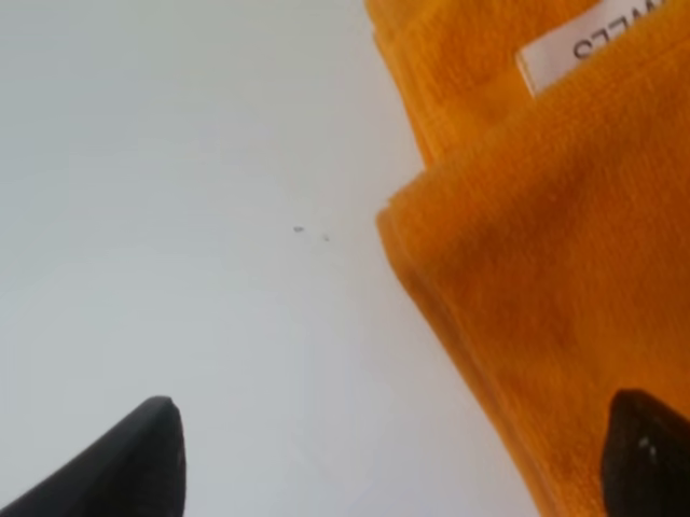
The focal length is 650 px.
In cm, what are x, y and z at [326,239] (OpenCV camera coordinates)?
(-0.5, -0.5, 19.9)

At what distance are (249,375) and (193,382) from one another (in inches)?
0.79

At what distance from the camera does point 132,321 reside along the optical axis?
0.717ft

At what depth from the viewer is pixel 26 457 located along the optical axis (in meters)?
0.24

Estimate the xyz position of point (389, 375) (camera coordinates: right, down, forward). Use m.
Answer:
(0.014, 0.037, 0.201)

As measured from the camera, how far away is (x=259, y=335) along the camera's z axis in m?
0.21

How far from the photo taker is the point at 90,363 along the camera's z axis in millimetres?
224

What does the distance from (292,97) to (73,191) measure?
3.16 inches

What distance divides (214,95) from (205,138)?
1.3 centimetres

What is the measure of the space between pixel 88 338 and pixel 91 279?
21 millimetres

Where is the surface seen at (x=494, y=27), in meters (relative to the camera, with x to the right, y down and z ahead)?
(0.041, -0.062, 0.178)

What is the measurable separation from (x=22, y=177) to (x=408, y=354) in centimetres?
13.9

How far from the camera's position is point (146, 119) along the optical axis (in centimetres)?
20.6

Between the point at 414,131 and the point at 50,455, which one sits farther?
the point at 50,455

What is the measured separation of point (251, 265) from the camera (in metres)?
0.21

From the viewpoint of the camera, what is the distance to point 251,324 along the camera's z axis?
0.21m

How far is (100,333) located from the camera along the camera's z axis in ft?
0.73

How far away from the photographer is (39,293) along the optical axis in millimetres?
225

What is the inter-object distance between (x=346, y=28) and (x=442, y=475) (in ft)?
0.45

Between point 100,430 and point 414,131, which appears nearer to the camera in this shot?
point 414,131
